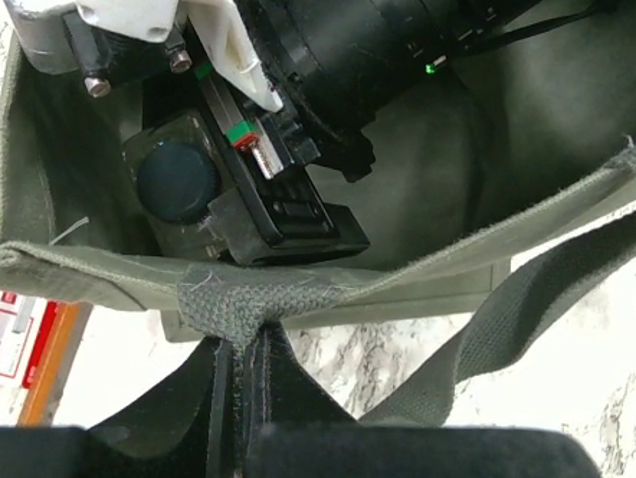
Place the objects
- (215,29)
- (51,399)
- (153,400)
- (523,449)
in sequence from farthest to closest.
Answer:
(51,399) > (215,29) > (153,400) > (523,449)

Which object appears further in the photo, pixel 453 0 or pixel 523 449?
pixel 453 0

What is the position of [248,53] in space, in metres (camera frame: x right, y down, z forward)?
(-0.020, -0.053, 0.161)

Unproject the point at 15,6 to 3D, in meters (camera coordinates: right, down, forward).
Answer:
(-0.063, -0.048, 0.113)

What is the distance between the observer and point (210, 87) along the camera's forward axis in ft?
0.563

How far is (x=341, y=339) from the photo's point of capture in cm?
40.6

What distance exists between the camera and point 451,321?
0.413 meters

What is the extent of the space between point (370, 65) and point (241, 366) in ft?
0.375

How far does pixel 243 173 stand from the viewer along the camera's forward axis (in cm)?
17.0

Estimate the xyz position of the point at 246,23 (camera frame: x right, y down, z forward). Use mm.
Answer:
(-22, -66, 175)

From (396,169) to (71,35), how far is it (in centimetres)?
29.3

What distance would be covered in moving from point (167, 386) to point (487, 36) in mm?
159

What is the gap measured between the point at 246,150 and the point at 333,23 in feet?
0.157

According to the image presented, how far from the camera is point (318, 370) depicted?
39.9 centimetres

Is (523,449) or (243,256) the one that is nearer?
(523,449)

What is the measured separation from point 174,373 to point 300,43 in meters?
0.119

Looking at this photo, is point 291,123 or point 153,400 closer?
point 153,400

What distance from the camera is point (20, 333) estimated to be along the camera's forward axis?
0.369 metres

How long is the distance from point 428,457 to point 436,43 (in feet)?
0.552

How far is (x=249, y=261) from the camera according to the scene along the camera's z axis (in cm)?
17.3

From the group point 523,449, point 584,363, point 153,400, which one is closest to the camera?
point 523,449

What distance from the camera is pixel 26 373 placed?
1.194 ft

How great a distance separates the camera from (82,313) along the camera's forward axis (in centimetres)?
39.5
